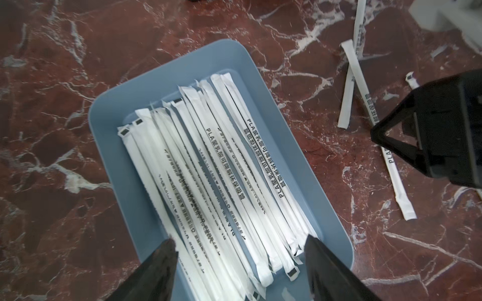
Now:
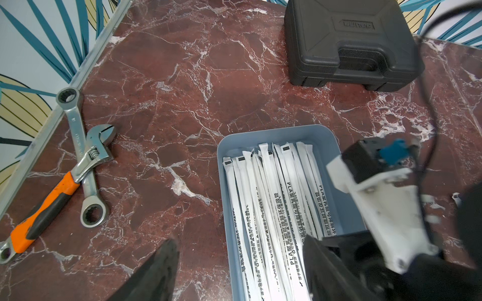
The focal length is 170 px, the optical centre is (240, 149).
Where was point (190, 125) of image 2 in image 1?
[67, 101]
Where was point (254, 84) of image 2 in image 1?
[141, 17]
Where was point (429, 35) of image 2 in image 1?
out of view
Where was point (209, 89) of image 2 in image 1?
[81, 45]
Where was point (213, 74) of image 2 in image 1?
[80, 22]
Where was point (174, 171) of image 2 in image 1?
[63, 167]
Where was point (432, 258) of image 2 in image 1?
moved
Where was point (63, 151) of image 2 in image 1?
out of view
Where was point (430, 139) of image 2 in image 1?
[375, 18]
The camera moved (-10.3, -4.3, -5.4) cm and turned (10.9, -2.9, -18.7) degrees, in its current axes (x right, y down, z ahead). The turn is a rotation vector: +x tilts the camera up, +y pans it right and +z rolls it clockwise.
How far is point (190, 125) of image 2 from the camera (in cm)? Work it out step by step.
In image 1: (67, 101)
Lens distortion: small
With the camera's turn undone = (67, 101) rotated by (-10.9, 2.9, 18.7) degrees = (110, 90)
Disparity in x = 110 − 190 = -80 px
Pixels from centre = 110 − 240 = -130 px
Depth = (focal length × move right − pixels from centre × move ahead) / disparity = (170 × (-10.3) − (-130) × (-5.4)) / (-80) = (-1751 − 702) / (-80) = -2453 / (-80) = 30.7 cm
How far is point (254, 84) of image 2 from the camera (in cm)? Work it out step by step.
In image 1: (141, 17)
Lens distortion: small, but non-square pixels can throw off triangulation
Depth by eye ≈ 33.9 cm
